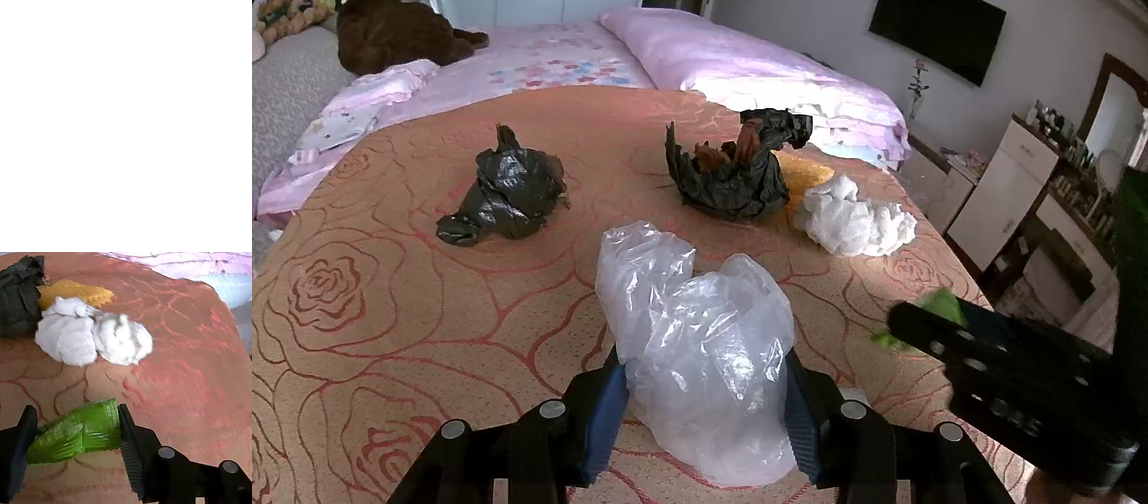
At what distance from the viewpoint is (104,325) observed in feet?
0.500

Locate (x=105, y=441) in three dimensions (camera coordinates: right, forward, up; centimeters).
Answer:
(-0.9, 10.1, -3.0)

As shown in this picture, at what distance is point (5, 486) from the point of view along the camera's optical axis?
0.058m

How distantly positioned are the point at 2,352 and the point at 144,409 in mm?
134

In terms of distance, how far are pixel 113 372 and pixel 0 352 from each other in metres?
0.105

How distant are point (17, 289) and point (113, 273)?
181mm

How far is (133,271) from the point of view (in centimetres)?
31.3

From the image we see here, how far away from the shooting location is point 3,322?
163 millimetres

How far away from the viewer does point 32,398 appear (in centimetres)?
15.3

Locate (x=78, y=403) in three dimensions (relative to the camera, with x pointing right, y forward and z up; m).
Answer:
(-0.033, 0.154, -0.019)

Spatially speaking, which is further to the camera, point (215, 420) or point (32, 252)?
point (32, 252)

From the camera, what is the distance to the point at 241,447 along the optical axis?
0.141 metres

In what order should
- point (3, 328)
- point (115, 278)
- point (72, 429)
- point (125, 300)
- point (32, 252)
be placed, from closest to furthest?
point (72, 429) < point (3, 328) < point (125, 300) < point (115, 278) < point (32, 252)

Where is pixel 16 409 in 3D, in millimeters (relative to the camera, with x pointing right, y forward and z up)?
(-77, 145, -24)

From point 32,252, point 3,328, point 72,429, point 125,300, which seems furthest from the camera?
point 32,252

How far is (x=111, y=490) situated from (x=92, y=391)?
73mm

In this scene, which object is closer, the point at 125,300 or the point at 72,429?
the point at 72,429

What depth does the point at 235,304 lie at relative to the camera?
0.811 meters

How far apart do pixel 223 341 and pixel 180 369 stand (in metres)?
0.069

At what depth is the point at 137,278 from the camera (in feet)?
0.945

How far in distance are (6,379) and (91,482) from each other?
10.6cm

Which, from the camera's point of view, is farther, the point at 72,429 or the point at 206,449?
the point at 206,449

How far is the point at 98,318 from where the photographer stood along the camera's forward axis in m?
0.159
